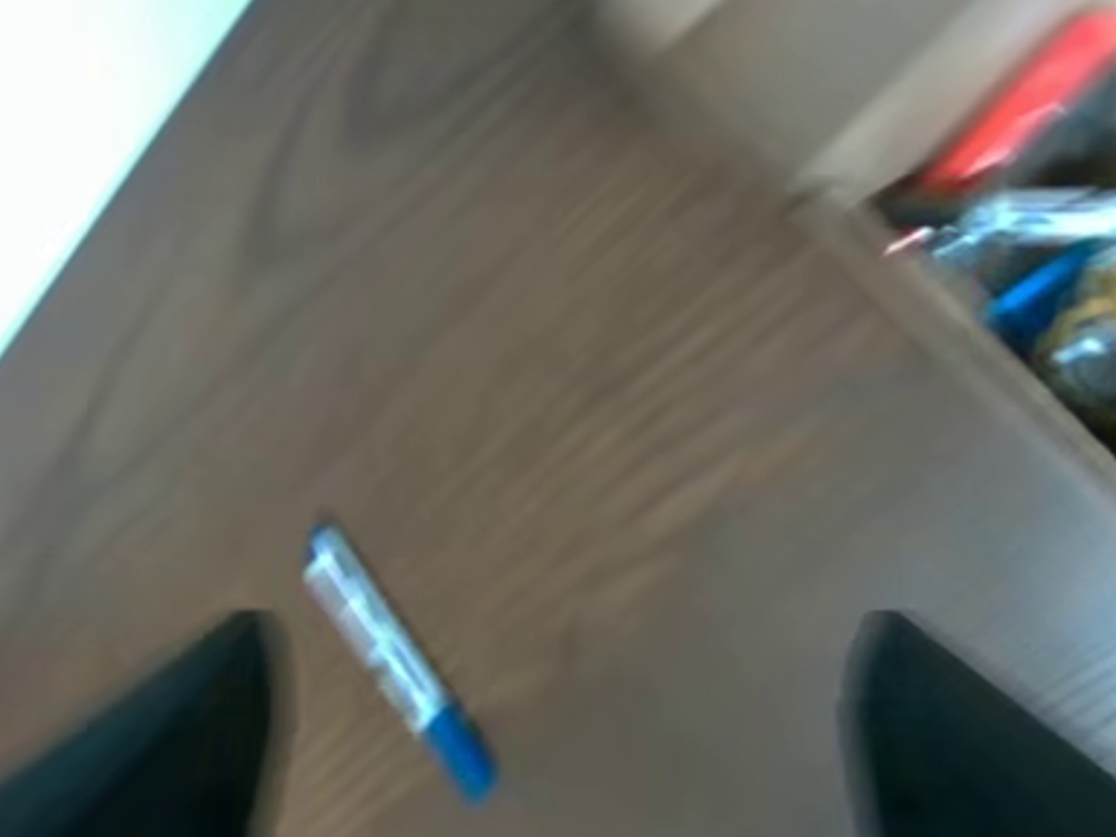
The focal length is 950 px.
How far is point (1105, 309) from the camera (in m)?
0.296
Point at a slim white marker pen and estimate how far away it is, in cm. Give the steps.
Position in the image: (396, 661)
Opposite edges: (308, 536), (487, 794)
Span in the image = √((487 − 308)² + (794 − 536)²) = 314 px
Real span ≈ 14.6 cm
Depth = focal length × real span / span in the image = 950 × 14.6 / 314 = 44.2 cm
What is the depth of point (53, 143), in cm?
49.4
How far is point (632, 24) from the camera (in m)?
0.401
